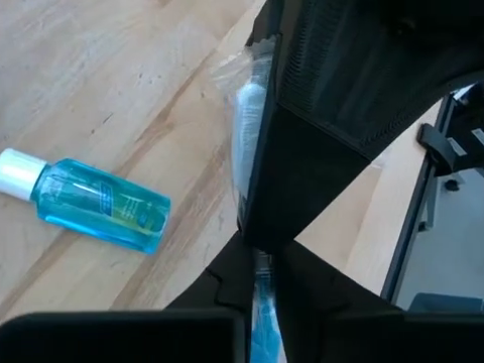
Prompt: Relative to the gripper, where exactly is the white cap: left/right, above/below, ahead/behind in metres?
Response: 0.115 meters to the left, 0.008 meters up and 0.055 meters forward.

